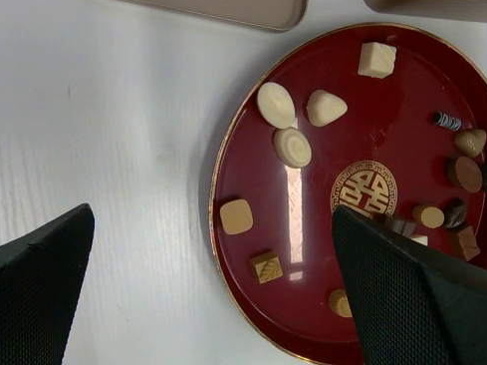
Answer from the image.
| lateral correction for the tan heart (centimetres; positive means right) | 24.0 |
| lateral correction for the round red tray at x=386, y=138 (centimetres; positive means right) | 15.6 |
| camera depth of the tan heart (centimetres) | 36.6 |
